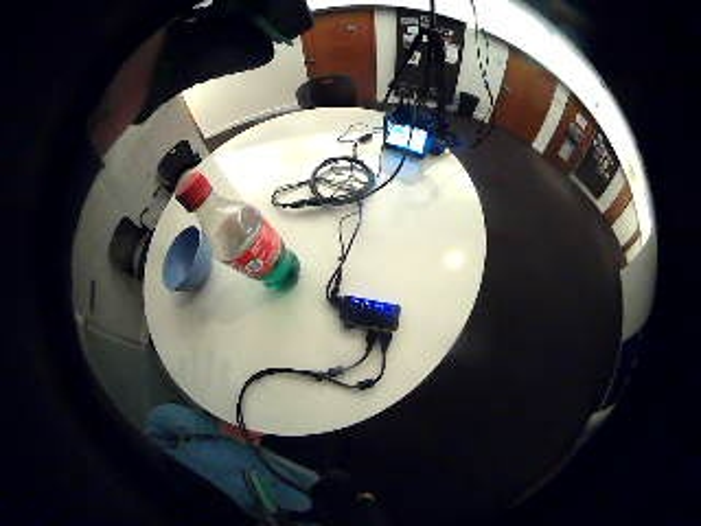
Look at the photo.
- distance camera to the spot at (351, 404): 19.9 centimeters
- depth at the spot at (467, 277): 27.6 centimeters
- camera-nearest of the spot at (412, 305) and the spot at (296, 220): the spot at (412, 305)
